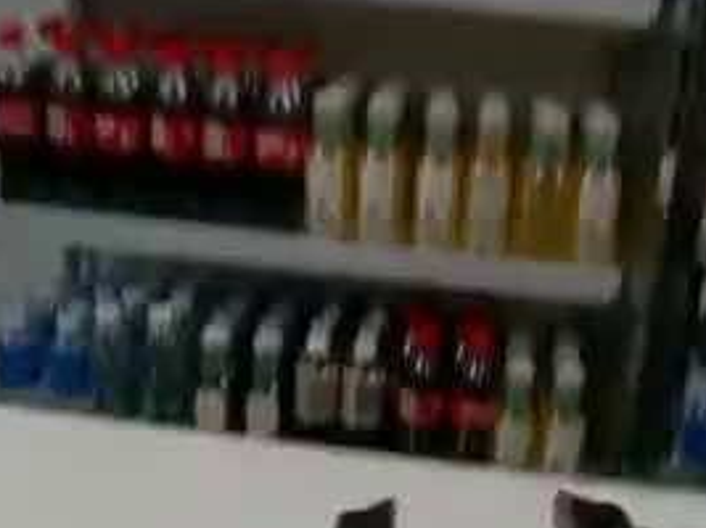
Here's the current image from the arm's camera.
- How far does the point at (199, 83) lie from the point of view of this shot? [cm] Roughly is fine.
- 119 cm.
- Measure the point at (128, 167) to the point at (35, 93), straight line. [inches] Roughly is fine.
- 6 in.
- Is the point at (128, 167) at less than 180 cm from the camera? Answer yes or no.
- Yes.
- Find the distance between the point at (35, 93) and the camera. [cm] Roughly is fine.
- 123 cm.
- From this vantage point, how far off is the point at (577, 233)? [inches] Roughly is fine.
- 45 in.
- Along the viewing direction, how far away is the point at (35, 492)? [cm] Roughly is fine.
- 40 cm.
